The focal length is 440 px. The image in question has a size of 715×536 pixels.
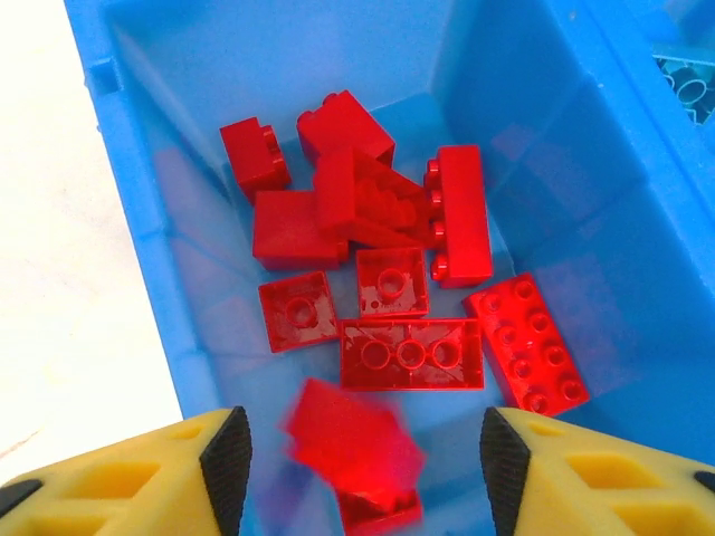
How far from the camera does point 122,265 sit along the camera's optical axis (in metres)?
0.233

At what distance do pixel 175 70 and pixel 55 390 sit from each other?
170 millimetres

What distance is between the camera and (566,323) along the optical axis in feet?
0.642

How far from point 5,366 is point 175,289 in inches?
6.85

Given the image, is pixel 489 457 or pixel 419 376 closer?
pixel 489 457

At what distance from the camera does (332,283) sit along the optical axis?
0.223 metres

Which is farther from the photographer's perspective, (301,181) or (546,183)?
(301,181)

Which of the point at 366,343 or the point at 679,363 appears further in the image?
the point at 366,343

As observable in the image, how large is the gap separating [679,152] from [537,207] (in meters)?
0.063

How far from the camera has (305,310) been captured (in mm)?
206

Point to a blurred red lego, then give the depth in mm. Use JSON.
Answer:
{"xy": [352, 441], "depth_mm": 162}

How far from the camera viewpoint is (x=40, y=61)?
0.258 m

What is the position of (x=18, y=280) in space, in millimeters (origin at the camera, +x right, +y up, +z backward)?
(-181, -7, -232)

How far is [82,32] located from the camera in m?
0.136

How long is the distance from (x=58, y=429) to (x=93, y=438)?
0.060 ft

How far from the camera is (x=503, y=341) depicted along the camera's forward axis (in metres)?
0.201

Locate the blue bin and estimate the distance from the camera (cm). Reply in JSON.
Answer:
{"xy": [146, 201], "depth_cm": 12.5}

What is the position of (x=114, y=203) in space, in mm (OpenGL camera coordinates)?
(-134, 35, -240)

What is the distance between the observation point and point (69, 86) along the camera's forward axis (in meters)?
0.255
